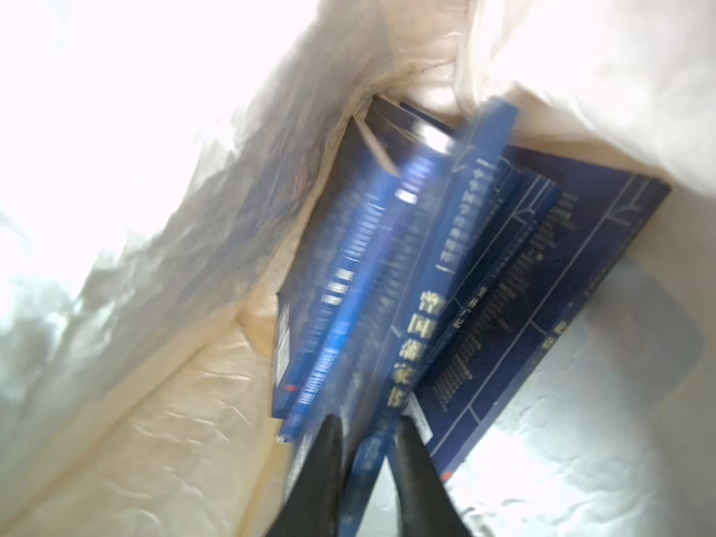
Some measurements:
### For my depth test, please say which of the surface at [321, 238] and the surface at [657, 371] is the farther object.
surface at [321, 238]

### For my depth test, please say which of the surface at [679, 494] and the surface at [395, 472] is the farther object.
surface at [679, 494]

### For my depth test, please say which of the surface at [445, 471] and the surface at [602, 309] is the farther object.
surface at [445, 471]

